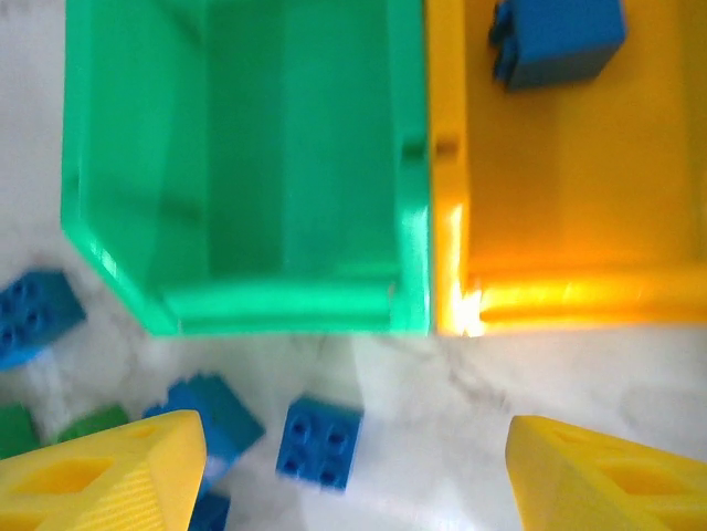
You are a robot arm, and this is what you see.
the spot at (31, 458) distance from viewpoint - 2.7in.
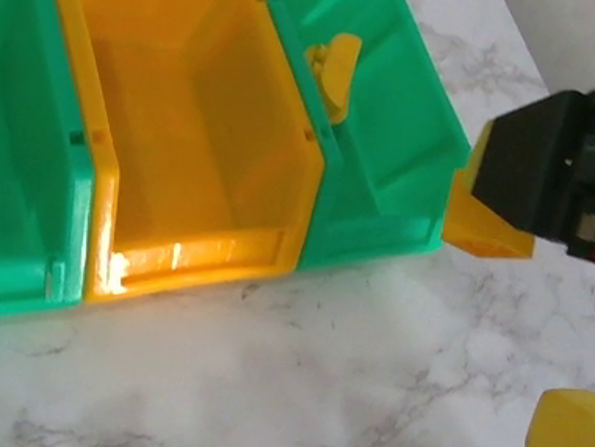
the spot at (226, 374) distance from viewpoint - 12.8in.
